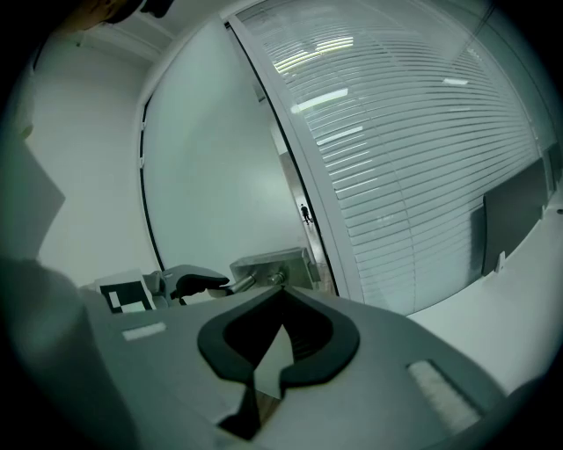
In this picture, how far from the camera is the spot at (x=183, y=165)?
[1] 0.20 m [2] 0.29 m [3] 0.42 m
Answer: [3]
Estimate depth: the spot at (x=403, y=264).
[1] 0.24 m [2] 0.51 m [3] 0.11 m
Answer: [1]
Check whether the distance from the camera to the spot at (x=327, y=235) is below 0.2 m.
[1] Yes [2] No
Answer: [2]
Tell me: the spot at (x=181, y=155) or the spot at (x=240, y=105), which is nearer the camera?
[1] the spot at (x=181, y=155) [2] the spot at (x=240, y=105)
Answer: [2]
